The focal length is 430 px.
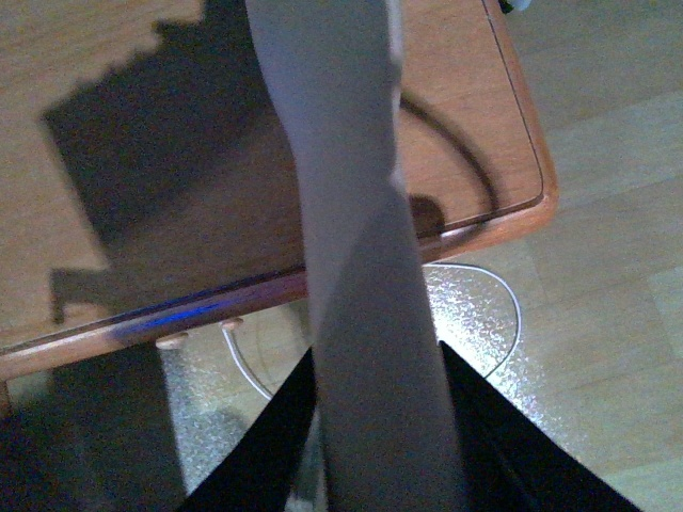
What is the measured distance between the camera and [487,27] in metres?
0.155

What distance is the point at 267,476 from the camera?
63 millimetres

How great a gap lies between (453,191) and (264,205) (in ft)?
0.224

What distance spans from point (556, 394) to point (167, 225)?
658mm

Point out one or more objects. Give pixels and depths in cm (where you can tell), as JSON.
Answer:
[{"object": "white cable", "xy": [519, 316]}, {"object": "wooden nightstand", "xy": [129, 128], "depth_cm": 16.5}, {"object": "grey brush handle", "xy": [342, 213], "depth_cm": 8.2}]

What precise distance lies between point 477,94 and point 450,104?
0.033 feet

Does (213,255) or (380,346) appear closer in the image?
(380,346)

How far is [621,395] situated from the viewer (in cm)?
63.2

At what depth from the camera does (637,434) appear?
625 millimetres

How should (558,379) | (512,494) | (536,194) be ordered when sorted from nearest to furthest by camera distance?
(512,494)
(536,194)
(558,379)

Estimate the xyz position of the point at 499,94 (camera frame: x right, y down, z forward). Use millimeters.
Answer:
(57, -60, 153)

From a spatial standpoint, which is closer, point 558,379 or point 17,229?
point 17,229

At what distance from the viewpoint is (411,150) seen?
6.07 inches

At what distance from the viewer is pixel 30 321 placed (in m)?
0.161

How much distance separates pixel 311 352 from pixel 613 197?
741 mm

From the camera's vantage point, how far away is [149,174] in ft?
0.529

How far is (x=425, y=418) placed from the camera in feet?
0.232

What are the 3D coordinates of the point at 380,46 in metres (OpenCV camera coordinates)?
(0.008, -0.045, 0.089)
